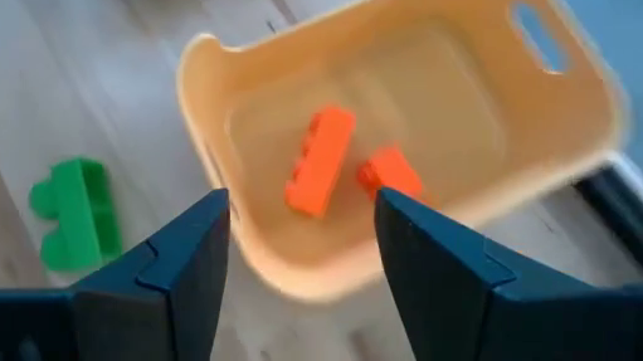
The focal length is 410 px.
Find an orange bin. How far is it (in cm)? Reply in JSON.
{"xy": [420, 58], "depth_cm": 29.3}
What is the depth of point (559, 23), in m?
0.221
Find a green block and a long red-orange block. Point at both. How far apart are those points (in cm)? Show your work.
Green block: pixel (68, 198), depth: about 23.6 cm
Long red-orange block: pixel (308, 186), depth: about 24.2 cm
Gap in the image plane: about 14.0 cm
Depth gap = 24.2 - 23.6 = 0.6 cm
Total distance = sqrt(gap in the image plane^2 + depth gap^2) = sqrt(14.0^2 + 0.6^2) = 14.0 cm
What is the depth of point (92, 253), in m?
0.229
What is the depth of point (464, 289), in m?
0.065
